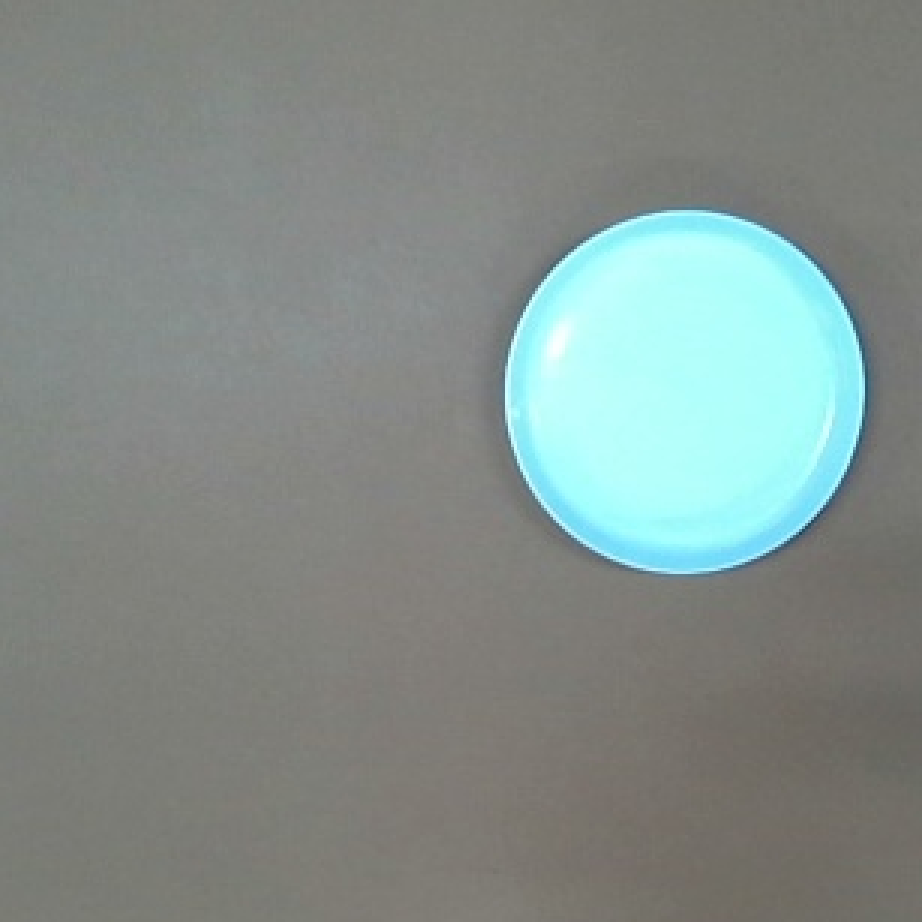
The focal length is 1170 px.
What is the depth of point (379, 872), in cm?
67.0
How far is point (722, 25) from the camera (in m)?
0.592
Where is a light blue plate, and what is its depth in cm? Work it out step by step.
Pixel: (686, 358)
Edge pixels: (684, 211), (684, 572)
Span in the image = 572 − 211 = 361 px
Physical span ≈ 18.6 cm
Depth = focal length × physical span / span in the image = 1170 × 18.6 / 361 = 60.3 cm
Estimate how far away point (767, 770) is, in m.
0.653
